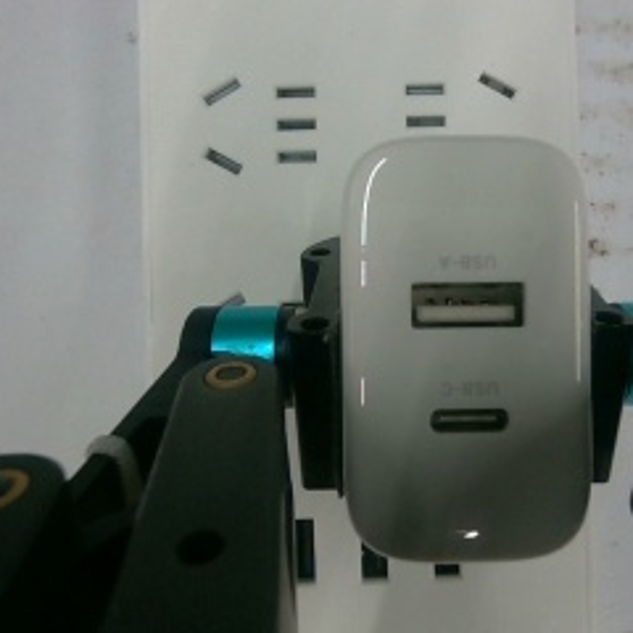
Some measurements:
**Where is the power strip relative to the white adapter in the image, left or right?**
Left

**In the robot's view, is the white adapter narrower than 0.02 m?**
No

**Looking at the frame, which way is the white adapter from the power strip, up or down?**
Down

